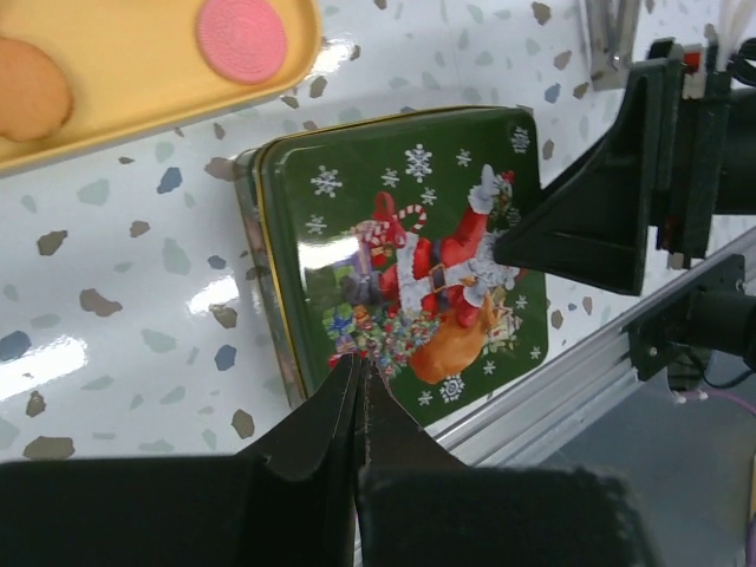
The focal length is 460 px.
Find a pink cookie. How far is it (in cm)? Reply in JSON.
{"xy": [241, 38], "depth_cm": 23.3}
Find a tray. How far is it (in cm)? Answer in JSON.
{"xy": [142, 71], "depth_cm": 22.0}
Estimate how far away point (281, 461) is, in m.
0.069
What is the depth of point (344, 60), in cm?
27.0
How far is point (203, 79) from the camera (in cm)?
23.4
